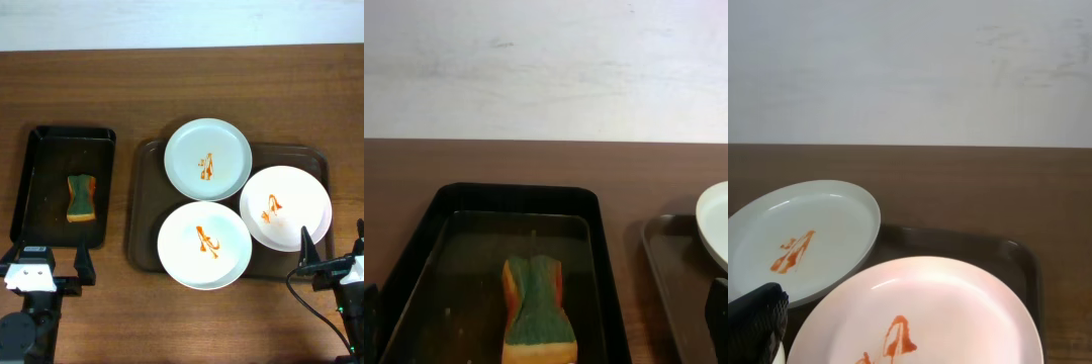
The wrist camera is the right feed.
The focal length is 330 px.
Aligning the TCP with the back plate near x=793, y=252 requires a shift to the left.
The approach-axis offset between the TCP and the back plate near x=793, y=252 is 22.3 cm.
